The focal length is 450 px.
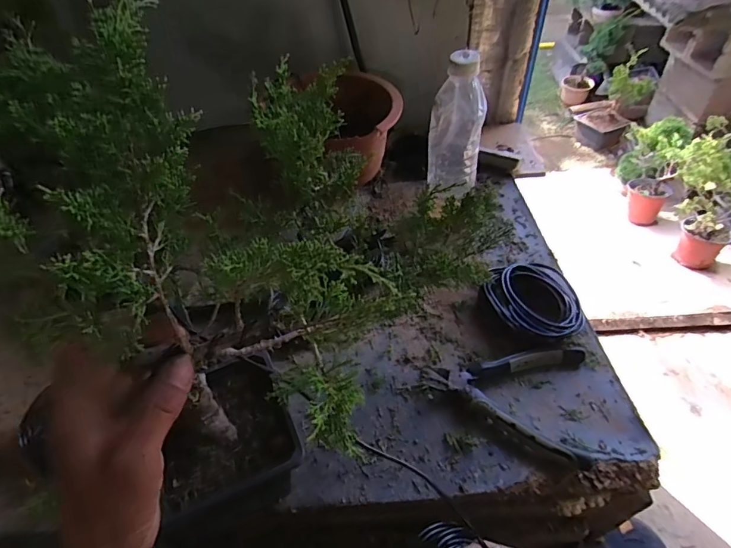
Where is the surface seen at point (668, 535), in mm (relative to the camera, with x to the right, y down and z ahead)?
(599, 520, 925)

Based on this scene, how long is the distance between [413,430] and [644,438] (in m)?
0.198

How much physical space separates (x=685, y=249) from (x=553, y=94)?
4.502ft

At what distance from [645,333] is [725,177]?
644 mm

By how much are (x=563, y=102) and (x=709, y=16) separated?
79.5cm

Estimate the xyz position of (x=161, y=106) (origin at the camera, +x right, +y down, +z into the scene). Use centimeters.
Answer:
(-10.0, -8.2, 21.4)

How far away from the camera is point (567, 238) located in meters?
1.680

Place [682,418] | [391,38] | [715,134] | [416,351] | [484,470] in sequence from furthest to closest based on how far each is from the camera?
1. [715,134]
2. [682,418]
3. [391,38]
4. [416,351]
5. [484,470]

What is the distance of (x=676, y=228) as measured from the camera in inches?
57.43

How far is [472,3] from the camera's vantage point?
2.203 ft

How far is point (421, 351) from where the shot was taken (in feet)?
1.567

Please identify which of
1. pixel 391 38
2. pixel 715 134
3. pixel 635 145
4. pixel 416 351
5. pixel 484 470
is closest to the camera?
pixel 484 470

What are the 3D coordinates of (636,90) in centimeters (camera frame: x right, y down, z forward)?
(118.9, -80.6, 204.6)

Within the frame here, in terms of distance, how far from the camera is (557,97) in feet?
8.034

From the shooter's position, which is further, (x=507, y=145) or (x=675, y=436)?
(x=675, y=436)

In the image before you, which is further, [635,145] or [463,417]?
[635,145]

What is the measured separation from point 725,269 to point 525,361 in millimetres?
1377

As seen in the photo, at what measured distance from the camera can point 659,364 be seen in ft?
3.921

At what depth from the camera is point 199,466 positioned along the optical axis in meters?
0.337

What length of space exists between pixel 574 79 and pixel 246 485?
2620 mm

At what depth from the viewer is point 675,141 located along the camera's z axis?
5.043ft

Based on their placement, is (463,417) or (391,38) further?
(391,38)

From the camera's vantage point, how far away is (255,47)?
735 mm
